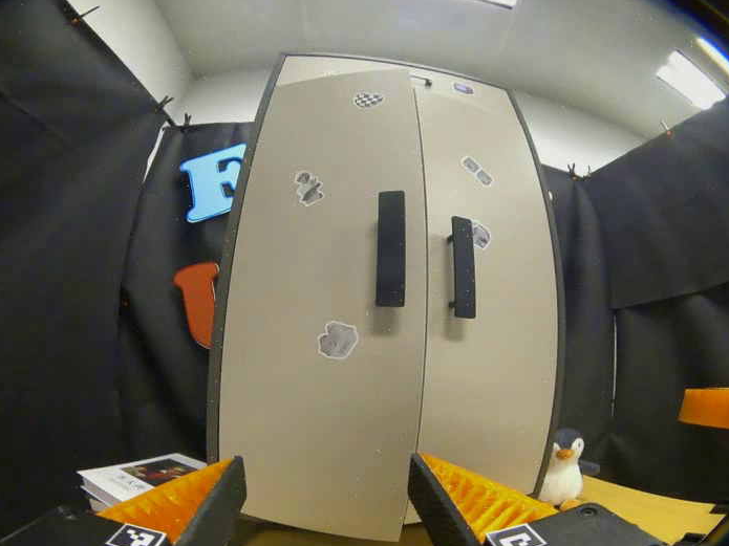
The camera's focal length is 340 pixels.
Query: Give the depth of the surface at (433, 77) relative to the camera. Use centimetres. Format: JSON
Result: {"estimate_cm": 66.7}
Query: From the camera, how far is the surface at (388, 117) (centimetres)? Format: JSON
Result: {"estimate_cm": 48.8}
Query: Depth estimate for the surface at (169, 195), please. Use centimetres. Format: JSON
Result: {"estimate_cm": 107.1}
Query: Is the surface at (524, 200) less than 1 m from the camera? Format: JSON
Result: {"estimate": true}
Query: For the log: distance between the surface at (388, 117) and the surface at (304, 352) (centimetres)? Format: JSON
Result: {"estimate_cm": 42.4}
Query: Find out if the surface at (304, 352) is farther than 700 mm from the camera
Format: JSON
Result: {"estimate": false}
